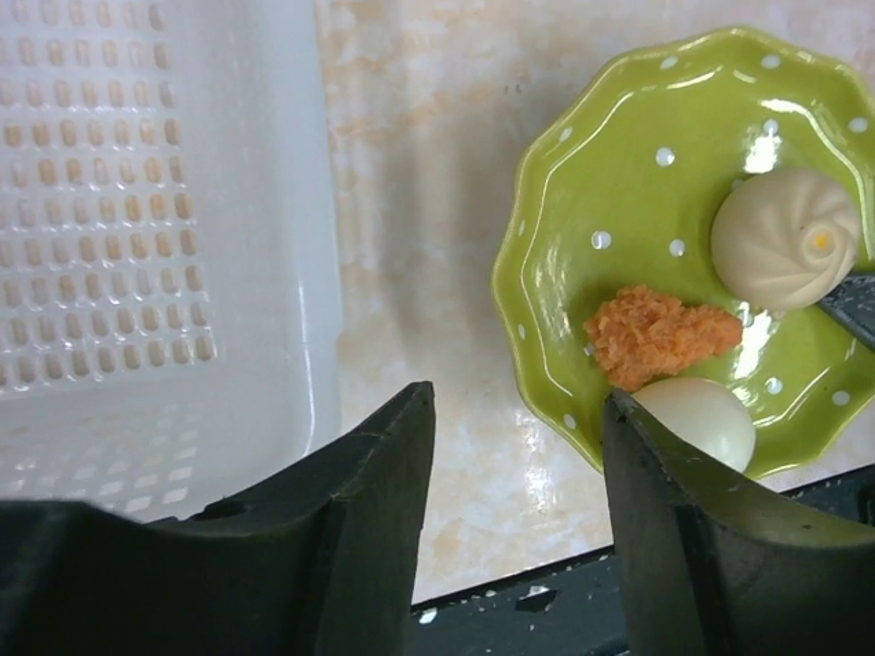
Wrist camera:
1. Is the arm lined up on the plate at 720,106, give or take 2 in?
no
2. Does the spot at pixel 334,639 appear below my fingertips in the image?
Yes.
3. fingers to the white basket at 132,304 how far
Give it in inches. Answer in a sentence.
From the fingertips, the distance to the white basket comes to 7.8 in.
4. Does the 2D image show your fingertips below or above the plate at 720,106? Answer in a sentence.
The fingertips appear below the plate at 720,106 in the 2D image.
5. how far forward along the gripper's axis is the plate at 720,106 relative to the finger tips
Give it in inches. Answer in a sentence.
Counting only the direction the gripper points, the plate at 720,106 is ahead of the jaw tips by 5.8 in.
